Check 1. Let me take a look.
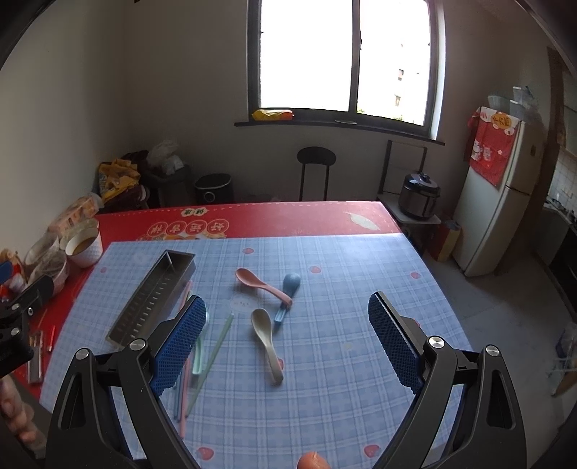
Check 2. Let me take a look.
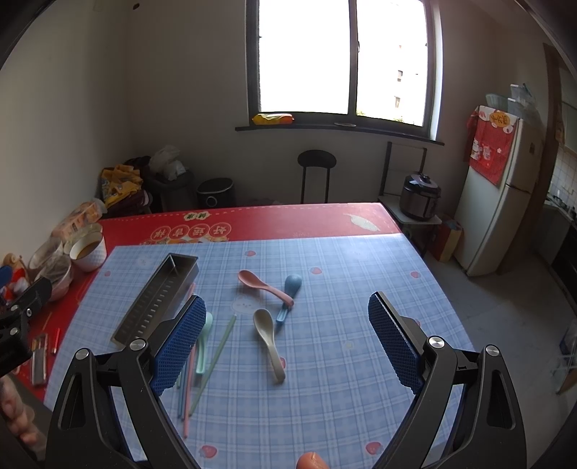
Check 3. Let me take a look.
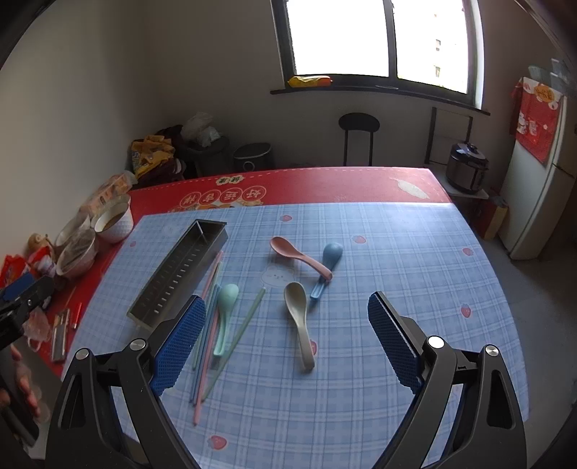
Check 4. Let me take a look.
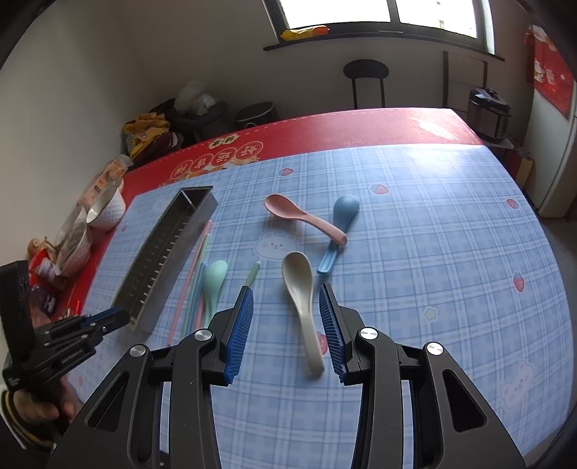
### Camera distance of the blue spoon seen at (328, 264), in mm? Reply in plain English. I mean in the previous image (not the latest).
408mm, roughly.

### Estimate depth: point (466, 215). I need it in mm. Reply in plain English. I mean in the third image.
1227mm or so.

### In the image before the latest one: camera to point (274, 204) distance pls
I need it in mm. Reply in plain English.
I'd say 583mm.

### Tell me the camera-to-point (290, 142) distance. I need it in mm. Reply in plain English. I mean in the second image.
Approximately 1333mm.

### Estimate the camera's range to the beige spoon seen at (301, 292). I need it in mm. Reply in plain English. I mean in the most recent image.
255mm or so.

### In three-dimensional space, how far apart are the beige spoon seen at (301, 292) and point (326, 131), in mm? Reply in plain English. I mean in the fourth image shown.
roughly 400mm

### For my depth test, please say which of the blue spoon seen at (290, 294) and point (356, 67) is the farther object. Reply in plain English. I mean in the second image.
Point (356, 67) sits farther back.

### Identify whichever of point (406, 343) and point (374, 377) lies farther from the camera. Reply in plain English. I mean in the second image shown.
Point (374, 377), I'd say.

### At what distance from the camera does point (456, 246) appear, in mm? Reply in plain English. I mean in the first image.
It's 1522mm away.

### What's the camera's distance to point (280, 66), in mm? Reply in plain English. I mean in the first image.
Point (280, 66) sits about 1141mm away.

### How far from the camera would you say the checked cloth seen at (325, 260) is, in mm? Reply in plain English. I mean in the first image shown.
Looks like 557mm.

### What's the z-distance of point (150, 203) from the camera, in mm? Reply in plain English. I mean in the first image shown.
Its depth is about 1126mm.

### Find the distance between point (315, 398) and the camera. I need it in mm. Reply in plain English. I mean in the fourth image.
I'd say 189mm.

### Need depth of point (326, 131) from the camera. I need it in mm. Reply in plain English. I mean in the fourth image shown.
Close to 481mm.

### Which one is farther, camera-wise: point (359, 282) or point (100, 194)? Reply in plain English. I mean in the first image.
I'd go with point (100, 194).

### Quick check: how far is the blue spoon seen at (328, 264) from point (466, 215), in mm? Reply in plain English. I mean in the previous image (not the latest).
Looks like 1520mm.

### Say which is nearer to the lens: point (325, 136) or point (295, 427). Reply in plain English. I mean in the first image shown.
Looks like point (295, 427).

